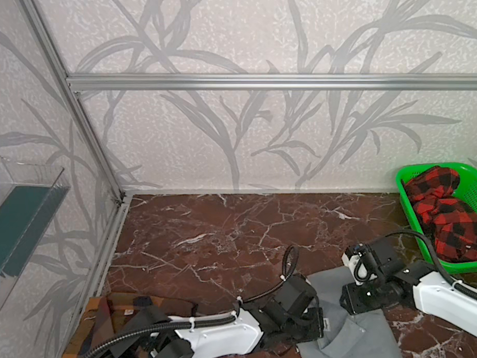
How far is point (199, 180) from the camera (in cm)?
125.8
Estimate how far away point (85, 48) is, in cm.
92.2
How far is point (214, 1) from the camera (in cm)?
84.7
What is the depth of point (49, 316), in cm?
94.0
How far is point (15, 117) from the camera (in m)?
0.818
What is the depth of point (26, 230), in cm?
66.5
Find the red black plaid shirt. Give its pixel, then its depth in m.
(455, 232), 1.062 m
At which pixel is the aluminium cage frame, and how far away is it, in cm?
(77, 83), 96.2 cm
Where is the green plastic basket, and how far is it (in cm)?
(475, 190), 117.7 cm
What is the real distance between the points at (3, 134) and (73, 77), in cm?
25.9
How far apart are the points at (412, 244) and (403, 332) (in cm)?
27.9
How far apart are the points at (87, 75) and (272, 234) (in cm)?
64.3
